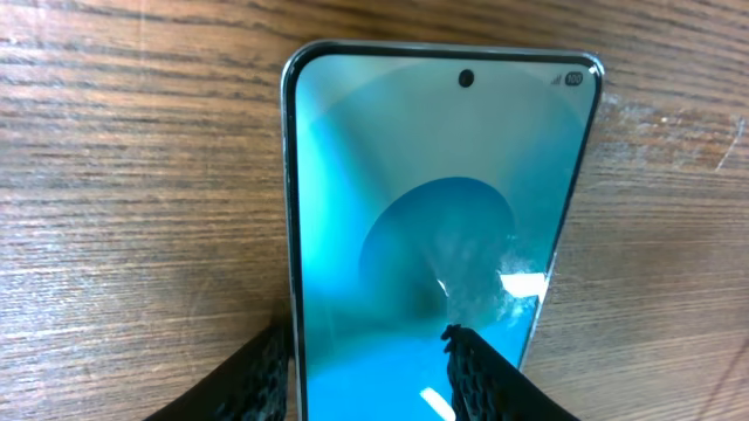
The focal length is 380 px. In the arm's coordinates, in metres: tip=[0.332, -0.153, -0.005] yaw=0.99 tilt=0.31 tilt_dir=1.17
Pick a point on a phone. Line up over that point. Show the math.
Phone: pixel (435, 130)
Going straight down, the gripper lands at: (371, 346)
Error right in the image ≈ 0.011 m
Error up in the image ≈ 0.054 m
Image right, in the arm's axes = (cos(yaw), sin(yaw)) = (cos(0.99), sin(0.99)) = (0.549, 0.836)
Image up, in the arm's axes = (-sin(yaw), cos(yaw)) = (-0.836, 0.549)
Move = error right * image right + error up * image up = 0.011 * (0.549, 0.836) + 0.054 * (-0.836, 0.549) = (-0.039, 0.039) m
Target = tip + move = (0.332, -0.153) + (-0.039, 0.039) = (0.293, -0.114) m
Distance to move = sqrt((-0.039)^2 + 0.039^2) = 0.055 m
Lined up to begin with (within 0.02 m)? 0.055 >= 0.02, so no
